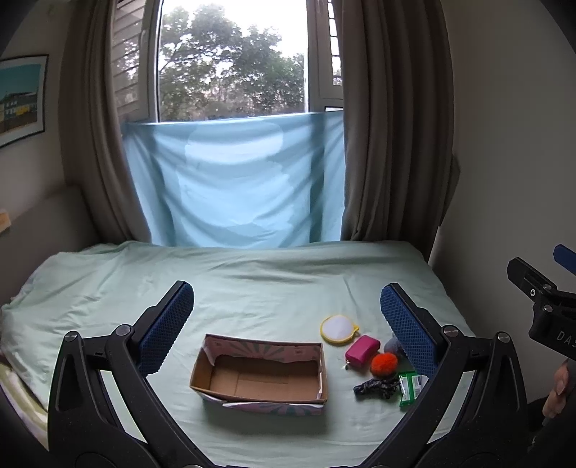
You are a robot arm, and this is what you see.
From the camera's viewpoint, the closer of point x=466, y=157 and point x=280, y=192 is point x=466, y=157.
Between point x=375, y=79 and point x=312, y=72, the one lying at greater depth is point x=312, y=72.
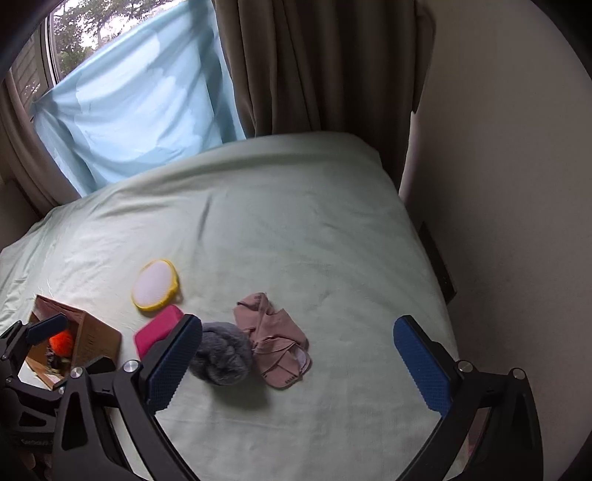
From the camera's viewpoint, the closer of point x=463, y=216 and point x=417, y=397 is point x=417, y=397.
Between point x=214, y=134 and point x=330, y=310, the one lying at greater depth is point x=214, y=134.
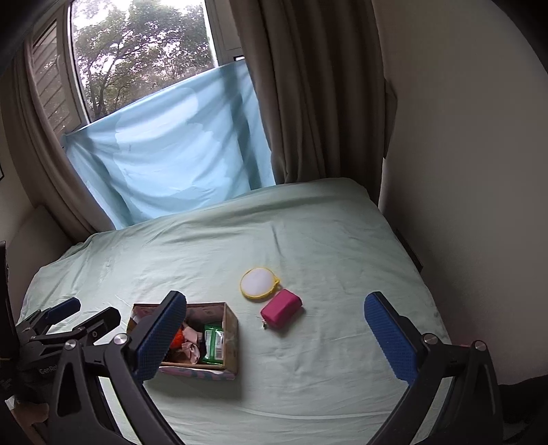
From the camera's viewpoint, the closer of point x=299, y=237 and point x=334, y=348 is point x=334, y=348.
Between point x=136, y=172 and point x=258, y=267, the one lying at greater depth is point x=136, y=172.
